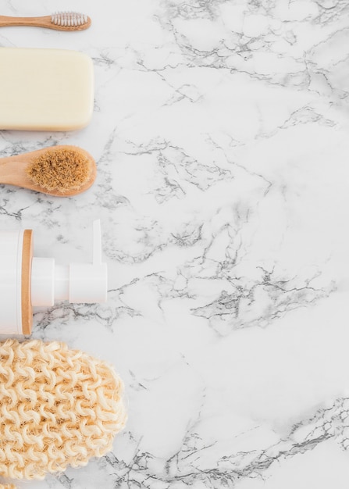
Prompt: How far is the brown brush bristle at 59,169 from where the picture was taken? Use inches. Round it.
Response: 23 in

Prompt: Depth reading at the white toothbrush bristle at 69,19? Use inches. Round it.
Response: 24 in

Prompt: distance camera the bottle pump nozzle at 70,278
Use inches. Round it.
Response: 22 in

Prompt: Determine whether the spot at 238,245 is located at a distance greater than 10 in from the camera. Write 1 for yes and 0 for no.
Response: 1

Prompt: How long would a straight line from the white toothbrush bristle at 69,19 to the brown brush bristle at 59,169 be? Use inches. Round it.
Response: 4 in

